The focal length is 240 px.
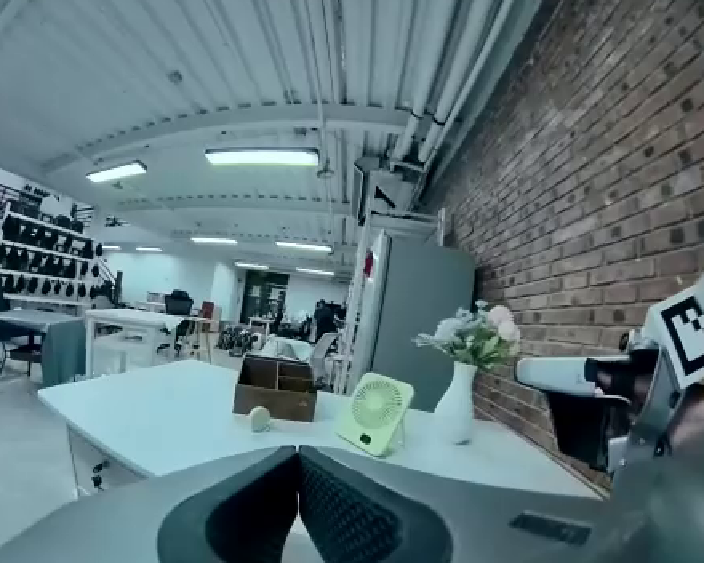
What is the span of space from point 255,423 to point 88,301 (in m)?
5.092

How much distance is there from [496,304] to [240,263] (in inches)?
154.00

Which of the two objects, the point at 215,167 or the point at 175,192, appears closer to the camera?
the point at 215,167

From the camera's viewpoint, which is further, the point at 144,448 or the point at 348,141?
the point at 348,141

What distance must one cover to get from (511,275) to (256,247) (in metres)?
3.798

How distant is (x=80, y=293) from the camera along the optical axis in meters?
2.675

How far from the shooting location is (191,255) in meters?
3.708

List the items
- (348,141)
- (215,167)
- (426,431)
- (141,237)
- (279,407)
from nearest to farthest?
(279,407), (426,431), (348,141), (215,167), (141,237)

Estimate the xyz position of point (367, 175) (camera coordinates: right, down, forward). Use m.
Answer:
(0.189, -1.148, 2.626)

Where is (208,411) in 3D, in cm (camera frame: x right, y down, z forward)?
(-30.7, 28.3, 41.6)

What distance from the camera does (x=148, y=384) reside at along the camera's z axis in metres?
0.440

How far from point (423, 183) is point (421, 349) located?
187.9cm

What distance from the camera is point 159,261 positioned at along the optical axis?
359.7cm

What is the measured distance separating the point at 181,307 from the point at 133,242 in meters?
1.703

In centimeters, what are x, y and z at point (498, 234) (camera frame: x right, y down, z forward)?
(78.2, -26.6, 127.1)

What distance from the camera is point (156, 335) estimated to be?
1314 millimetres

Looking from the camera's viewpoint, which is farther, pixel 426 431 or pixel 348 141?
pixel 348 141

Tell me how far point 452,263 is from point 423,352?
506 millimetres

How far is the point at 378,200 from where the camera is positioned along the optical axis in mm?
2663

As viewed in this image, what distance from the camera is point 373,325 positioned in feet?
4.141

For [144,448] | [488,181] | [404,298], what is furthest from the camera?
[488,181]

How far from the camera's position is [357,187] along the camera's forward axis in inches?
114.78

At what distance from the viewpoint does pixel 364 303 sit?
157.6 centimetres
